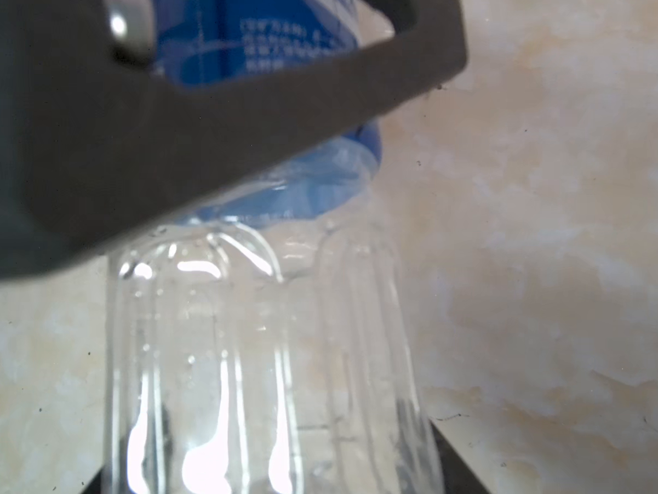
Estimate the distance from the camera to the surface at (637, 214). (Unit: meters) -> 0.230 m.
Tell me how far into the scene the surface at (543, 314) sits, measured from the camera. (Unit: meters) -> 0.223 m.
What's the difference between how far the surface at (468, 174) is and how far the surface at (438, 38) is from the camera? (Unit: meters) -> 0.181 m.
From where this photo was taken, how far away is the surface at (602, 282)? (Unit: meters) -> 0.223 m.
Between the surface at (56, 349) and the surface at (602, 282), how far is it? (Unit: meters) -> 0.355 m.
